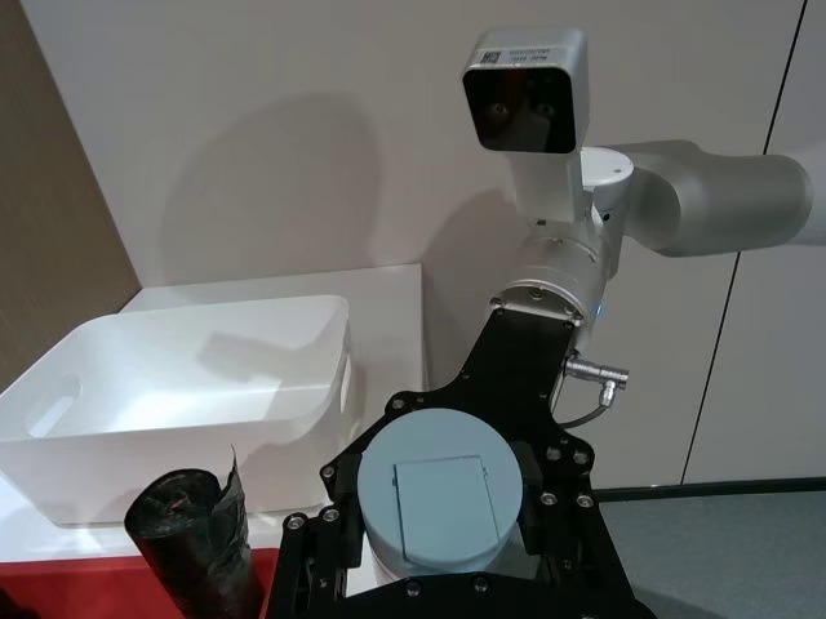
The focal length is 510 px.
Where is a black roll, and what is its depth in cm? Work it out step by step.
Pixel: (185, 522)
Edges: (145, 557), (247, 538)
Span in pixels = √((247 - 145)² + (557 - 538)²) = 104 px
Physical span ≈ 5.2 cm
Depth = focal length · physical span / span in pixels = 510 · 5.2 / 104 = 25.5 cm
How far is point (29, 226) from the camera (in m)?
0.64
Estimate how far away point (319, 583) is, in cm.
13.8
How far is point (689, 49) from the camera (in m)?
0.66
